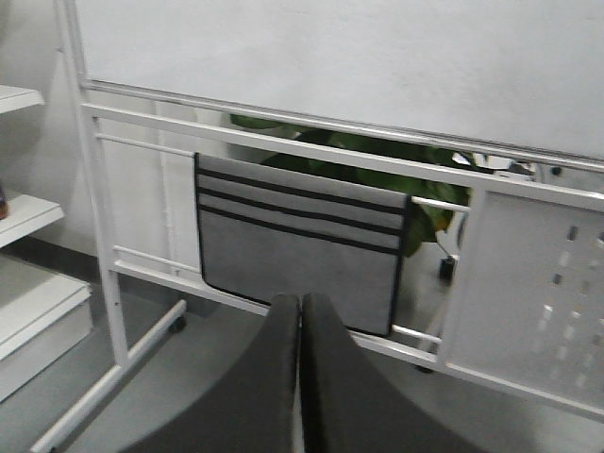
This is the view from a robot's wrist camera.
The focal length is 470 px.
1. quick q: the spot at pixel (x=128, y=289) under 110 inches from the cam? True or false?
True
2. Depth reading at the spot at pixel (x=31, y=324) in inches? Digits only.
48.6
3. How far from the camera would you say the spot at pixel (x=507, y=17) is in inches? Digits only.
24.6
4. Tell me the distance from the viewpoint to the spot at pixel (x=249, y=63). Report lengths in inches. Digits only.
30.6
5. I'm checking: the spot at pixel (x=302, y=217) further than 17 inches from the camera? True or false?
True
